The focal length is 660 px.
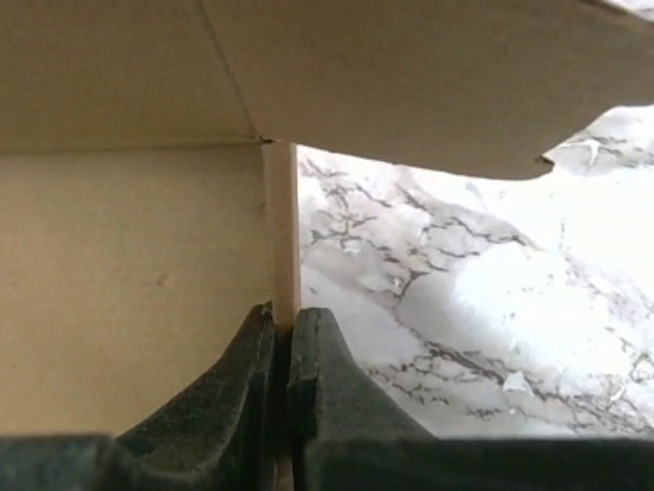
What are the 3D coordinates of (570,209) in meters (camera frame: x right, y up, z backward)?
(0.090, 0.013, -0.243)

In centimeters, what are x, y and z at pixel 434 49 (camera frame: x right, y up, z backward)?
(1.4, 2.6, -8.8)

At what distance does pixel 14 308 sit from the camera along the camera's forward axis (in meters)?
0.180

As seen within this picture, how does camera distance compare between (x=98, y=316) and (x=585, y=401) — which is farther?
(x=585, y=401)

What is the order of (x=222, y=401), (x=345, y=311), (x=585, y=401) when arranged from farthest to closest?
(x=345, y=311) → (x=585, y=401) → (x=222, y=401)

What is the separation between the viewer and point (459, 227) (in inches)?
9.91

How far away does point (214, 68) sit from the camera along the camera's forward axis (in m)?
0.103

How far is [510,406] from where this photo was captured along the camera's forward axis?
0.781 feet

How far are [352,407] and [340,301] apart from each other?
0.558 feet

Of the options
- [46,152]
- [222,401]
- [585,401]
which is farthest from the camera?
[585,401]

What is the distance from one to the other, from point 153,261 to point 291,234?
0.181 ft

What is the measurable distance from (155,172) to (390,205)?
11.0cm

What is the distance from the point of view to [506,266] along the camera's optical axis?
245mm

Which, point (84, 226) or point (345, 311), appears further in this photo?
point (345, 311)

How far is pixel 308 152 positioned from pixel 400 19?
0.626 ft

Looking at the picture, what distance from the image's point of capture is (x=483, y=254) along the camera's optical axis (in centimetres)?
24.8

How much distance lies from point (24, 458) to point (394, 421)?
57mm

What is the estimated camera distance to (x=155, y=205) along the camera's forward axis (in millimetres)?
177

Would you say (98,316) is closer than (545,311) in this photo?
Yes

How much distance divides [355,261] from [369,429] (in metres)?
0.180

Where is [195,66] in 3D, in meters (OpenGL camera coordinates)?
(-0.021, 0.028, -0.103)

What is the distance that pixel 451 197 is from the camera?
10.00 inches

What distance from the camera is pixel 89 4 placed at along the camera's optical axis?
0.085 meters
